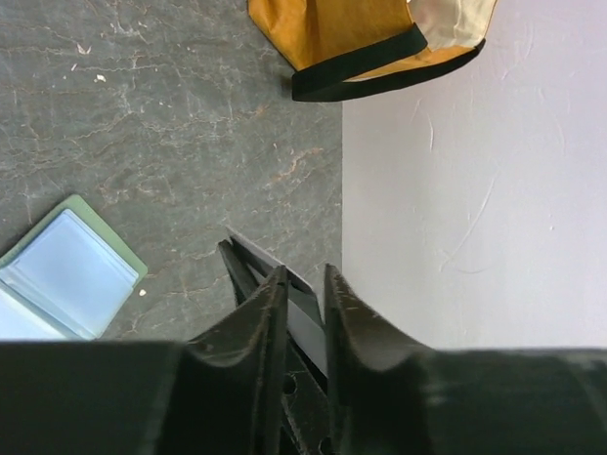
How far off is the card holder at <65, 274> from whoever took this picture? 31.1 centimetres
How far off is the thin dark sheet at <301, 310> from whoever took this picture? 18.2 centimetres
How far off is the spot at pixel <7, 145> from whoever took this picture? 28.1 centimetres
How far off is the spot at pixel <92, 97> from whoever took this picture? 33.2 centimetres
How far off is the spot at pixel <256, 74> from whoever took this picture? 52.4 centimetres
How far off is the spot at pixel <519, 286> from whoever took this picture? 65.7 centimetres
